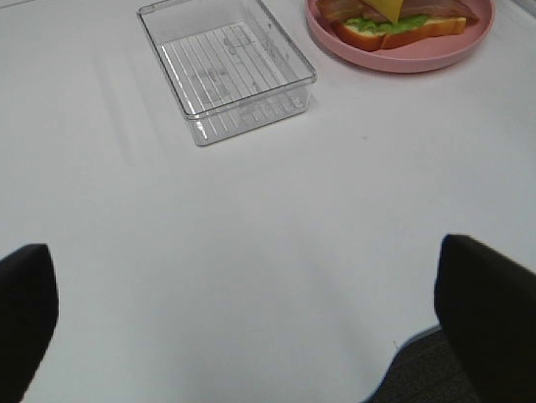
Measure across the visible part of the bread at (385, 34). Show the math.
Real size ≈ 14.0 cm
Opposite edges: (339, 37), (464, 30)
Apparent size = √((464 - 339)² + (37 - 30)²) = 125 px
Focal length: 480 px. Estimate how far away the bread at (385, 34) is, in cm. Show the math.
Distance from the camera = focal length · real size / apparent size = 480 · 14.0 / 125 = 53.8 cm
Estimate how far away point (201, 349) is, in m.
0.347
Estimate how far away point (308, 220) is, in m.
0.411
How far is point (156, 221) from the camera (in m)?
0.420
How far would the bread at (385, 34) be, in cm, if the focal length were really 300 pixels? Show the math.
Distance from the camera = focal length · real size / apparent size = 300 · 14.0 / 125 = 33.6 cm
